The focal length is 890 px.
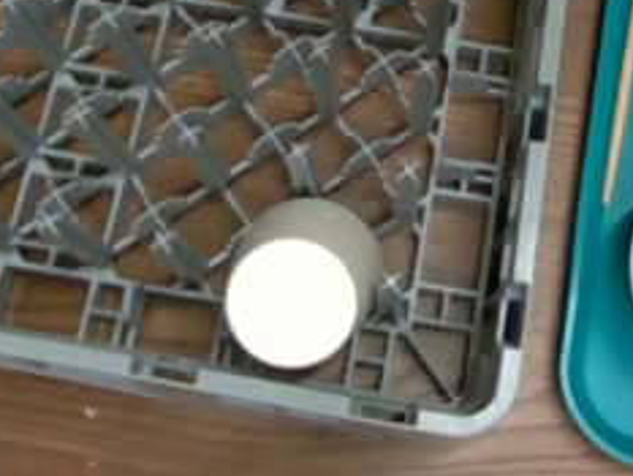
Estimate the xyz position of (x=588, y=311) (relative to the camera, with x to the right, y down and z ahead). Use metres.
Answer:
(0.149, 0.040, 0.472)

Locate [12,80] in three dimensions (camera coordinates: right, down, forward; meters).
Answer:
(-0.166, -0.088, 0.502)

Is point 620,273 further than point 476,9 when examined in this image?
No

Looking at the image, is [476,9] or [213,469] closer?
[213,469]

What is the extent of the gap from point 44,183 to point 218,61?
12.1 centimetres

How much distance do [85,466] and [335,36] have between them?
10.57 inches

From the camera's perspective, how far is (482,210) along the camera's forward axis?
0.482 metres

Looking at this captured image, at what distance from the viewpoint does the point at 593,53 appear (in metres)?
0.508

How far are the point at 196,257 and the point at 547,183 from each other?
0.652 ft

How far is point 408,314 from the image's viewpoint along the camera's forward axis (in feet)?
1.526

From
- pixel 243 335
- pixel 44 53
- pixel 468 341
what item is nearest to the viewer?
pixel 243 335

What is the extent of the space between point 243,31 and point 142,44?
5.7 cm

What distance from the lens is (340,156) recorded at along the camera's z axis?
19.50 inches

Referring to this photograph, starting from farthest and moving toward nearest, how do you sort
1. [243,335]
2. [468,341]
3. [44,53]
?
[44,53] > [468,341] > [243,335]

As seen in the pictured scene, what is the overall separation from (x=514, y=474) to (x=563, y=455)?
0.028 meters

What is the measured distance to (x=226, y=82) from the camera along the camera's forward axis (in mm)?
480

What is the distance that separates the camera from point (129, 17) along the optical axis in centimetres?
50.4

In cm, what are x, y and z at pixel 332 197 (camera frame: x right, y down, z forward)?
(1.0, -2.3, 49.0)

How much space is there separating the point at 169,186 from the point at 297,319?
0.154m

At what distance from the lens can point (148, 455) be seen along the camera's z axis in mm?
478

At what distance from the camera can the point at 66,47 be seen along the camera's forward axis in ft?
1.690

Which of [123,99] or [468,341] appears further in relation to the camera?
[123,99]

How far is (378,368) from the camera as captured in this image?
1.527 ft
